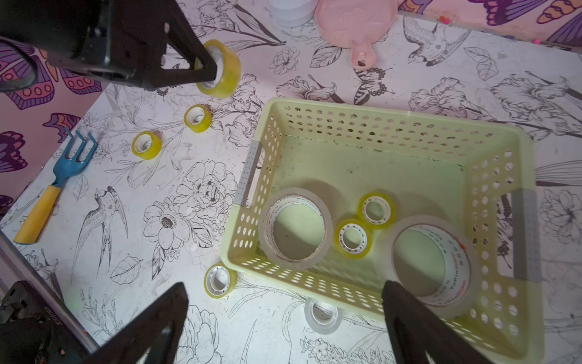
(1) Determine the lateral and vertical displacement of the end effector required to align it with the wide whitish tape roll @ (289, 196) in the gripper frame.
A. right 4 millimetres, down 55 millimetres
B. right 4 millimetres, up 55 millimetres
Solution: A
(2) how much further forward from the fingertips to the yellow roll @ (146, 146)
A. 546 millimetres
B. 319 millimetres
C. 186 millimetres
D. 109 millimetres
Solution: B
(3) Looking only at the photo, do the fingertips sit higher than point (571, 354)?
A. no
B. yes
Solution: B
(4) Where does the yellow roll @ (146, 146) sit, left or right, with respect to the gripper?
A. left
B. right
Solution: A
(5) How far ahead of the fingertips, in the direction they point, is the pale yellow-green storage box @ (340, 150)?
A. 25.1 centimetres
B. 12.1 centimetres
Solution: A
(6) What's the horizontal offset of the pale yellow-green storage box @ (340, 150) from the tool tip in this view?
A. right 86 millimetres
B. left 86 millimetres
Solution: A
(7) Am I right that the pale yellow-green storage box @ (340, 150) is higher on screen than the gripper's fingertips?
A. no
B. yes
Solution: B
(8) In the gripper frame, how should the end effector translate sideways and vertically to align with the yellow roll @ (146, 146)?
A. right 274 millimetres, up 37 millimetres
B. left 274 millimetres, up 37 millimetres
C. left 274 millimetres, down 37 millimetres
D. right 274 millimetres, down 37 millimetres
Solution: C
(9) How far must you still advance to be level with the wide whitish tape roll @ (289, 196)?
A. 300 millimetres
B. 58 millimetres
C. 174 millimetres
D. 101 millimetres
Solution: C
